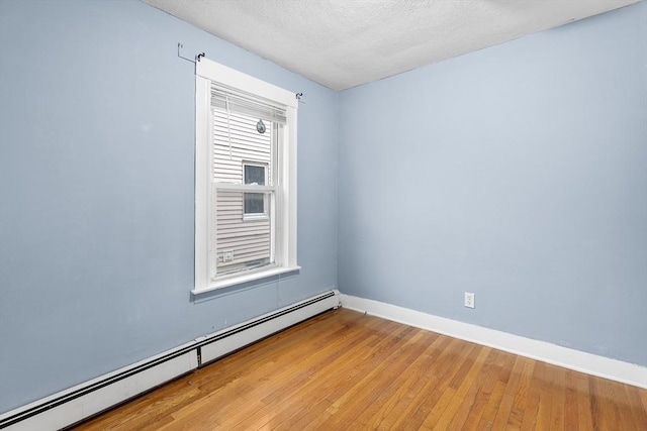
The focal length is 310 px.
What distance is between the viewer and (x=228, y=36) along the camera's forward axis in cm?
241

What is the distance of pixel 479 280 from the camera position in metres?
2.68

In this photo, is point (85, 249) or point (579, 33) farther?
point (579, 33)

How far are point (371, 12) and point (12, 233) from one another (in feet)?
8.08

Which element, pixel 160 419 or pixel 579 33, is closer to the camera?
pixel 160 419

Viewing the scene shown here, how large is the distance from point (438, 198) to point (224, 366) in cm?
231

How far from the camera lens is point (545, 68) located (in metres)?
2.35

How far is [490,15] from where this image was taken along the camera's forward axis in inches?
85.0

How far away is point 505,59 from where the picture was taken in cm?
252

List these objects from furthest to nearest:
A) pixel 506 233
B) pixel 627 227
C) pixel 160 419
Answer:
1. pixel 506 233
2. pixel 627 227
3. pixel 160 419

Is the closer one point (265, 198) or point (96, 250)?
point (96, 250)

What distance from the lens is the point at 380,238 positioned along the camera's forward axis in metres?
3.30

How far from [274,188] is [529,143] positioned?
2.19 metres

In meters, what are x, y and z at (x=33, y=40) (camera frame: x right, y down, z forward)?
(-1.51, -0.91, 1.60)

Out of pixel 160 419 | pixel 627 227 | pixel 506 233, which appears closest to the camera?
pixel 160 419

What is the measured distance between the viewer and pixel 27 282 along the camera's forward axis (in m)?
1.59

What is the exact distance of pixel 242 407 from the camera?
1.83 m

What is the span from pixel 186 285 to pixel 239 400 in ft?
2.84

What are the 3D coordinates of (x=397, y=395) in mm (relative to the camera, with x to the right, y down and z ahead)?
(473, 1145, 1958)

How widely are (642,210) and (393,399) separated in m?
2.05

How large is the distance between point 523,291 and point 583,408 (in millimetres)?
842

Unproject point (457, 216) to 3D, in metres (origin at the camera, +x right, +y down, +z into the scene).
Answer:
(1.22, 0.01, 2.79)

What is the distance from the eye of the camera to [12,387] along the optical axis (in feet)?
5.05
